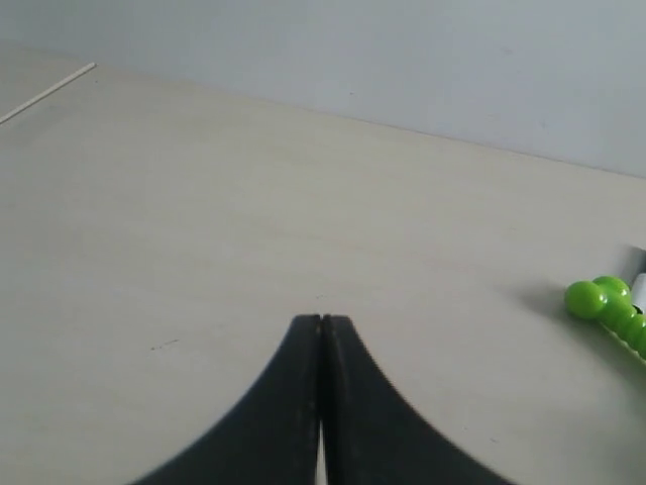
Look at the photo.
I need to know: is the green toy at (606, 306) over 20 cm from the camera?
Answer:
Yes.
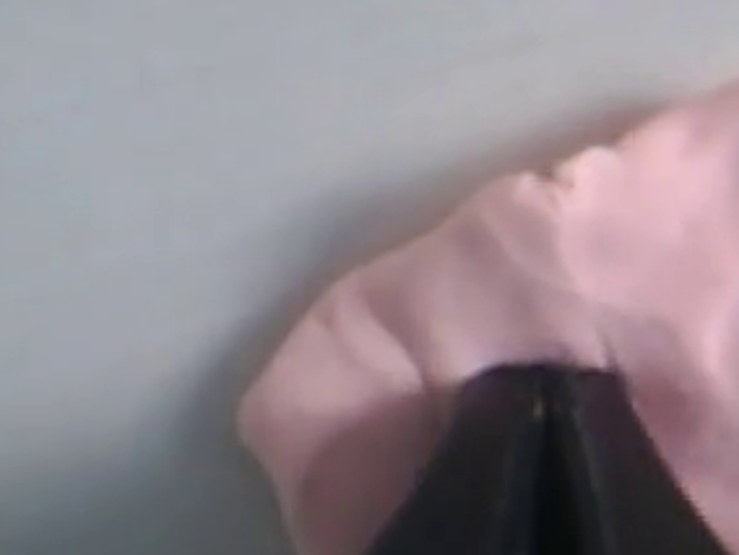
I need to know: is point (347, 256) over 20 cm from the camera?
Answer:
No.
